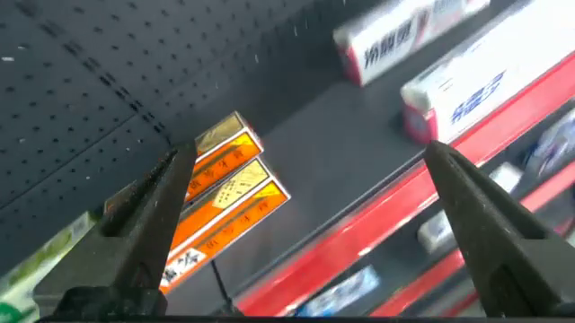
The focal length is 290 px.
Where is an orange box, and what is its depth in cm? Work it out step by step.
Position in the image: (226, 212)
Endpoints: (194, 203), (227, 245)
Size in the image = √((227 - 194)² + (245 - 203)²) = 53 px
Real size ≈ 5.5 cm
Distance = focal length × real size / size in the image = 290 × 5.5 / 53 = 30.1 cm
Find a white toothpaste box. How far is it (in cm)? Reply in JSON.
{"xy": [524, 41], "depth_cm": 23.5}
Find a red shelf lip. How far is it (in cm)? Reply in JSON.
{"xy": [288, 286], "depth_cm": 28.0}
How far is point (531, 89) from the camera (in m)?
0.274
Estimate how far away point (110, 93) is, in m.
0.378
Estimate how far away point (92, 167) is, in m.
0.427
